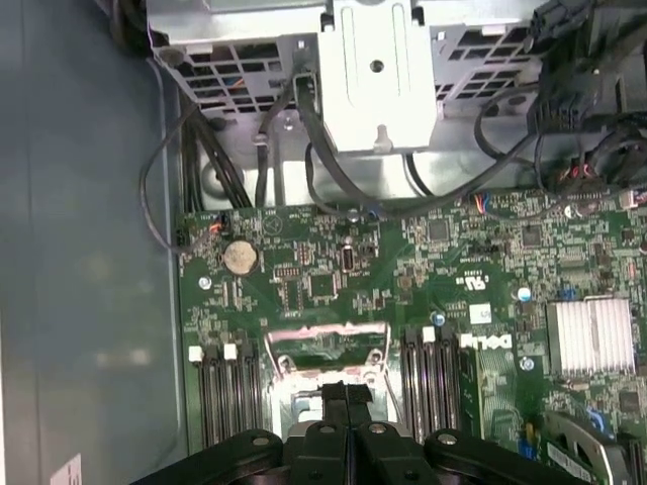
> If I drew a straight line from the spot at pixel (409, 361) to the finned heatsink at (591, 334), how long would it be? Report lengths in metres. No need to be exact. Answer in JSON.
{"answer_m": 0.11}
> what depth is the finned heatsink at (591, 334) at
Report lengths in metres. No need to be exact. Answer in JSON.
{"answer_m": 0.24}
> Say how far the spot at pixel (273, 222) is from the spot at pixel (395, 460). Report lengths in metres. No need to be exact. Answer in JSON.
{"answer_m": 0.17}
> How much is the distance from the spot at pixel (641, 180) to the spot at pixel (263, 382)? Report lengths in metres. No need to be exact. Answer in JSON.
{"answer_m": 0.27}
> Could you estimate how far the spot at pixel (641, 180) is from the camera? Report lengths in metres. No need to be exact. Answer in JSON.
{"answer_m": 0.25}
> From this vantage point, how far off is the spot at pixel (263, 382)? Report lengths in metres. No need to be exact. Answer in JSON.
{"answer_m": 0.25}
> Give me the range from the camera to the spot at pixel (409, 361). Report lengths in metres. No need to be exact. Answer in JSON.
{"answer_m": 0.24}
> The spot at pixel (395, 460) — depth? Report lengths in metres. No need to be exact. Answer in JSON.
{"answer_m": 0.10}
